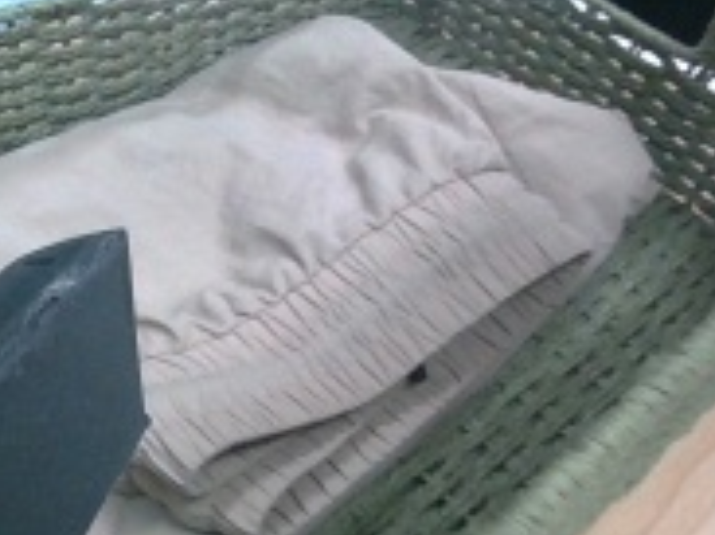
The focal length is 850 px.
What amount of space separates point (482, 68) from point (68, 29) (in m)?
0.201

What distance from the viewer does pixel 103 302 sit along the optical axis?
0.090 metres

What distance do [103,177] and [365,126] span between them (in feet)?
0.333

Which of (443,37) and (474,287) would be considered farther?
(443,37)

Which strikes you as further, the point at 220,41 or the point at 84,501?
the point at 220,41

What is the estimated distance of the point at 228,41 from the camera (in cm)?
39.0

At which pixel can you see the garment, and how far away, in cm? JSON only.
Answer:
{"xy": [302, 240], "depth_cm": 29.7}

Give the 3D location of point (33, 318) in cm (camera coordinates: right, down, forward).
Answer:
(-3.0, 0.5, 7.9)

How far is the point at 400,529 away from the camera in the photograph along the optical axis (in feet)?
0.864

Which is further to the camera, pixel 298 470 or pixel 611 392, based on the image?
pixel 611 392

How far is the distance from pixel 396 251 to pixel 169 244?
0.080 m

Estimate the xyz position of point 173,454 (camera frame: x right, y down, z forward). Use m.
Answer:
(-0.052, 0.054, 0.245)

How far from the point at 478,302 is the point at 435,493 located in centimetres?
6.7

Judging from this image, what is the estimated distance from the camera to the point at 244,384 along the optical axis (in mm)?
261

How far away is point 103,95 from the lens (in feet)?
1.189

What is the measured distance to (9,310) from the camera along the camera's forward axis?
8.1cm

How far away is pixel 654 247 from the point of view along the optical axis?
1.188 ft

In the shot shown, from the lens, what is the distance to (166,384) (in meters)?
0.259
